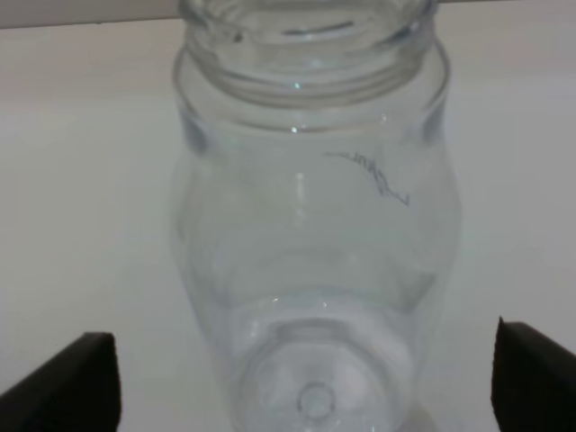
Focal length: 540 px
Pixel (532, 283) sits 22 cm from the camera.
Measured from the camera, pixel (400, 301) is 22 cm away.
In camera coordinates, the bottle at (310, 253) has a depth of 24 cm.
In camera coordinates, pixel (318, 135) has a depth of 29 cm.
